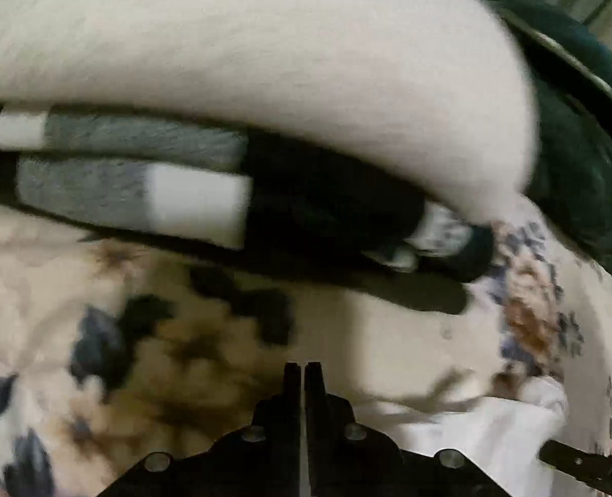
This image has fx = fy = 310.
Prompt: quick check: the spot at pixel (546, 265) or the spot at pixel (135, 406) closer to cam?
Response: The spot at pixel (135, 406).

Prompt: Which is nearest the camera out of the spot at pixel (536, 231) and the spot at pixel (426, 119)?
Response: The spot at pixel (426, 119).

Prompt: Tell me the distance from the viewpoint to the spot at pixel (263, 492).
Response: Roughly 2 inches.

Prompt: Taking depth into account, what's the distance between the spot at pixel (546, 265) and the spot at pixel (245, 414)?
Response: Roughly 13 inches.

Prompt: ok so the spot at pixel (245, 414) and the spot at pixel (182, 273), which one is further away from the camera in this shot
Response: The spot at pixel (182, 273).

